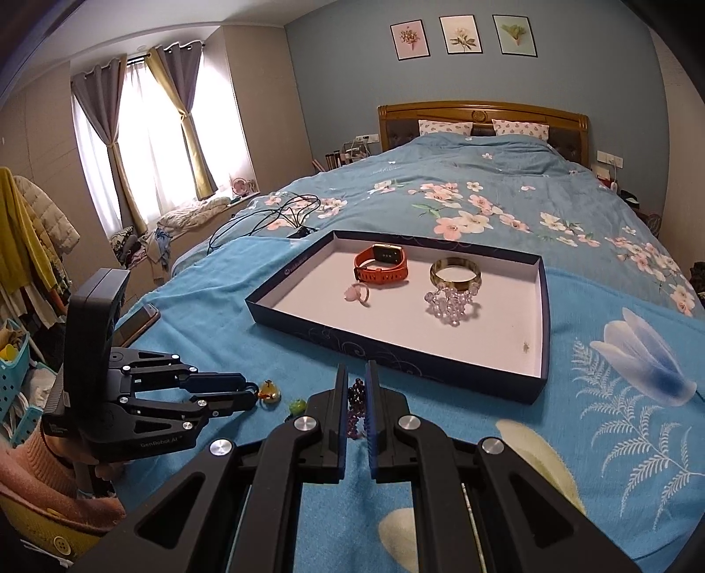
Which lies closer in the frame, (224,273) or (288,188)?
(224,273)

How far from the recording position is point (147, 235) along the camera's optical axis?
164.5 centimetres

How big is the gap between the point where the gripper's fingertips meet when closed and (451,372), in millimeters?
90

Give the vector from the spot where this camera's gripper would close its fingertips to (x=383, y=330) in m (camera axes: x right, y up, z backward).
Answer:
(0.027, 0.012, -0.128)

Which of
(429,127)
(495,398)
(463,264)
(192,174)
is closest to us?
(495,398)

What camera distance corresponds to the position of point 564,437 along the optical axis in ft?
0.435

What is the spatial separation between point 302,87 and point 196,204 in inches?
66.60

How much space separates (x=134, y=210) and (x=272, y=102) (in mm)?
1665

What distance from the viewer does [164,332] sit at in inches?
12.53

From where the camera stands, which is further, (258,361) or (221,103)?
(221,103)

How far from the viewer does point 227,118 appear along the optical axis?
193.9 cm

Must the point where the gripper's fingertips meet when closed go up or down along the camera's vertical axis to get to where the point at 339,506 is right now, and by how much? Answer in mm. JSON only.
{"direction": "down", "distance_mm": 90}

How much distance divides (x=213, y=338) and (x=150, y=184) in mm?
2412

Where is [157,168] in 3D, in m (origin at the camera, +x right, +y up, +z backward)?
(-1.738, 1.213, -1.700)

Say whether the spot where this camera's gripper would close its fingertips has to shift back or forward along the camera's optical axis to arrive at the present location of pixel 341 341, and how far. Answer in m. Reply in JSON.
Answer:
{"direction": "forward", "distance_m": 0.102}

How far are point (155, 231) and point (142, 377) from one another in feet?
7.158

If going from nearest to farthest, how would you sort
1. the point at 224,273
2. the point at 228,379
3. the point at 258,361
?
the point at 228,379, the point at 258,361, the point at 224,273

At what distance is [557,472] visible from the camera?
115 millimetres

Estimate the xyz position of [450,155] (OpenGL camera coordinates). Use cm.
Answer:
(54.9, 85.3, -130.0)

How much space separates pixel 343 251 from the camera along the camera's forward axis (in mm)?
403

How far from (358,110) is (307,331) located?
266.2 centimetres

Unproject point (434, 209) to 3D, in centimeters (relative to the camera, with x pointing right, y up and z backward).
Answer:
(19.1, 22.9, -59.6)

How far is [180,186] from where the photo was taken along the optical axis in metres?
1.973

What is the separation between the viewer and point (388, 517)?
0.126m

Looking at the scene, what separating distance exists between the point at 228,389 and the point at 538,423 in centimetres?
25.4

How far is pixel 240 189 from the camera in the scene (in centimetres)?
231.5

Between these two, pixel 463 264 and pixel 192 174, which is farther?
pixel 192 174
